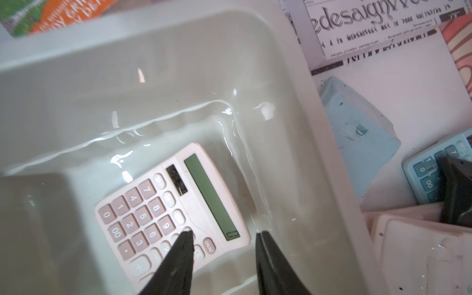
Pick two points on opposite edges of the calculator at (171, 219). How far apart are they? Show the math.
Real span ~ 14.1 cm
Edges: (113, 252), (228, 189)
Span in the image = sqrt((228 - 113)**2 + (252 - 189)**2) = 131 px
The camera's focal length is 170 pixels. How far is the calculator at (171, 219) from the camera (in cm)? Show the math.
Distance = focal length * real span / span in the image = 170 * 14.1 / 131 = 18.3 cm
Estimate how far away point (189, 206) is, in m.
0.179
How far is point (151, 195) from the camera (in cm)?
18.0
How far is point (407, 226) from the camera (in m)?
0.184
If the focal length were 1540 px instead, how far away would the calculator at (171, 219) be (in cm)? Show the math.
Distance = focal length * real span / span in the image = 1540 * 14.1 / 131 = 165.8 cm
